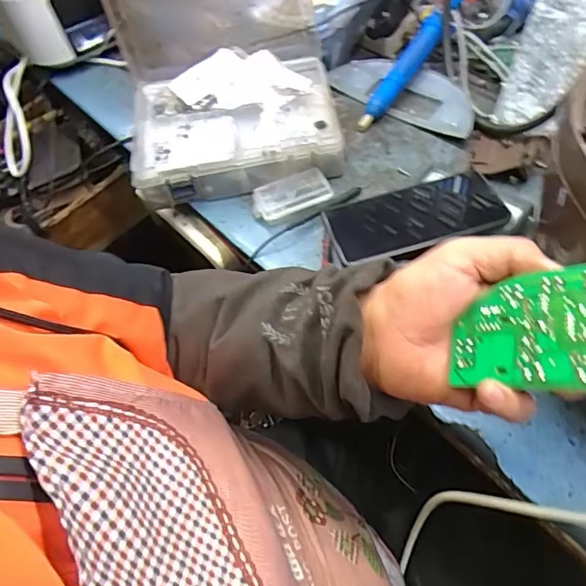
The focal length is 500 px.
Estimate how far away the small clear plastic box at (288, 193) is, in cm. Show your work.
Edges: (252, 211), (330, 184)
Actual size ≈ 9.1 cm
Apparent size = √((330 - 252)² + (211 - 184)²) = 83 px
Distance = focal length × actual size / apparent size = 500 × 9.1 / 83 = 54.8 cm
